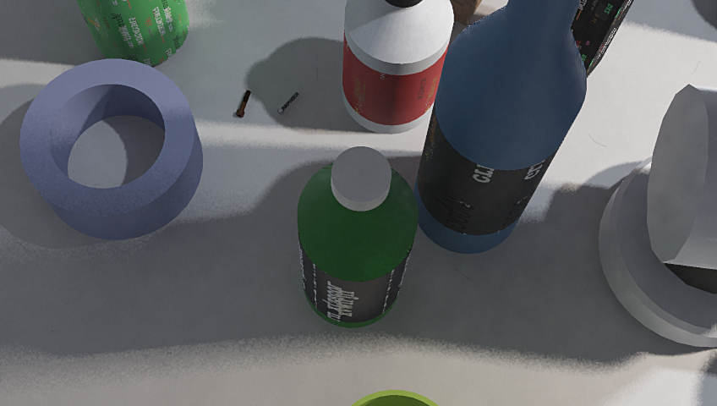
the bottle at (355, 237) depth (from camera) ... 50 cm
sensor-to-surface at (24, 76) distance ... 69 cm
the surface at (679, 368) range from camera ... 63 cm
sensor-to-surface at (72, 260) distance ... 65 cm
camera-to-surface at (50, 208) distance ... 66 cm
distance from camera to the surface at (435, 146) ... 55 cm
